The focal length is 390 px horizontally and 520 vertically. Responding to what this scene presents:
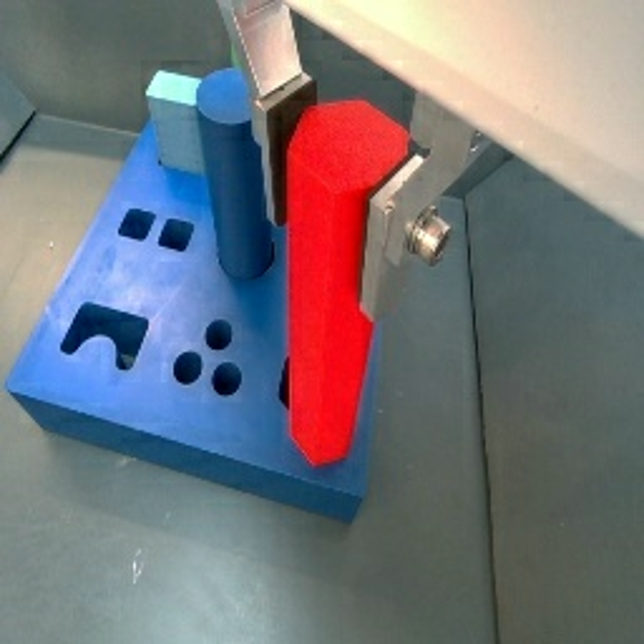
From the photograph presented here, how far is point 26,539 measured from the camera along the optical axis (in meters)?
0.252

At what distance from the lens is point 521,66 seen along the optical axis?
64 millimetres

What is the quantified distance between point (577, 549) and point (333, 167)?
230mm

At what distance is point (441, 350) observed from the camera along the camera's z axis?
0.337 m

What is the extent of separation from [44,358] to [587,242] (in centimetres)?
38.9

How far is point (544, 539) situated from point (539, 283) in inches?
5.80

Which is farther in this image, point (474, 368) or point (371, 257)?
point (474, 368)

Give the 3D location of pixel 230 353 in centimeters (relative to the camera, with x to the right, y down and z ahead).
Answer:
(-5.7, 1.6, 26.4)

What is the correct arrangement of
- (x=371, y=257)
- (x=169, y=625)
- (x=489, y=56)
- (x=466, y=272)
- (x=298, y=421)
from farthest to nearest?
(x=466, y=272)
(x=169, y=625)
(x=298, y=421)
(x=371, y=257)
(x=489, y=56)

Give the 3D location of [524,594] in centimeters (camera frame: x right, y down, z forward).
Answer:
(13.0, 12.7, 24.1)

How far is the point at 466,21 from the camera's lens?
0.221 ft

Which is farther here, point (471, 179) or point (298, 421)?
point (471, 179)

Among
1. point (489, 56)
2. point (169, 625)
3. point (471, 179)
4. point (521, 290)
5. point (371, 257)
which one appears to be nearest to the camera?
point (489, 56)

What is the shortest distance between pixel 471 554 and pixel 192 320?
22.7 centimetres

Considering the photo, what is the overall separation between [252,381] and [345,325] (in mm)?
118

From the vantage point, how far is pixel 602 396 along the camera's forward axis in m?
0.250

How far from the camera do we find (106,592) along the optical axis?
0.243 m

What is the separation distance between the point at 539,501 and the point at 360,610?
12.8cm

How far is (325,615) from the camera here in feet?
0.808

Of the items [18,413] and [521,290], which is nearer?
[18,413]

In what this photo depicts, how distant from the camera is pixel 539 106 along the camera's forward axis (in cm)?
6.5

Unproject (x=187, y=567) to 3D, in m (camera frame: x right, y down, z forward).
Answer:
(-0.082, 0.119, 0.252)

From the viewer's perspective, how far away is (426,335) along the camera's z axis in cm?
34.2
